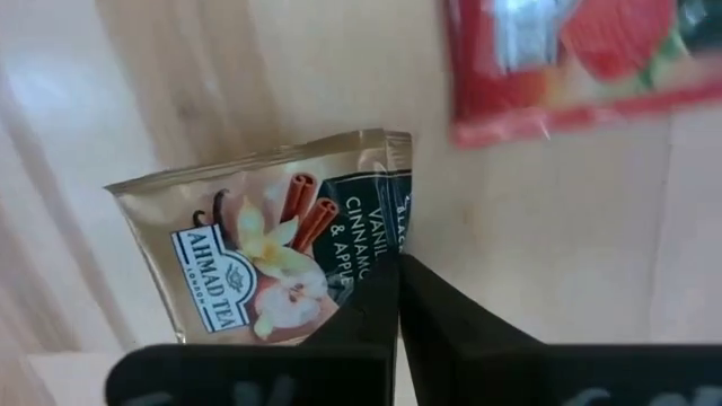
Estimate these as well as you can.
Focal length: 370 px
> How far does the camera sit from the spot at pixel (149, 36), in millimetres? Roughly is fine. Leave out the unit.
75
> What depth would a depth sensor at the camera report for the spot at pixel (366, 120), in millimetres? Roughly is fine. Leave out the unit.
79
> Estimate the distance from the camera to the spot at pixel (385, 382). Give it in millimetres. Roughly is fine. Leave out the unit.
36
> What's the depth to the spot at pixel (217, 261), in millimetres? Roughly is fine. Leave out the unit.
86
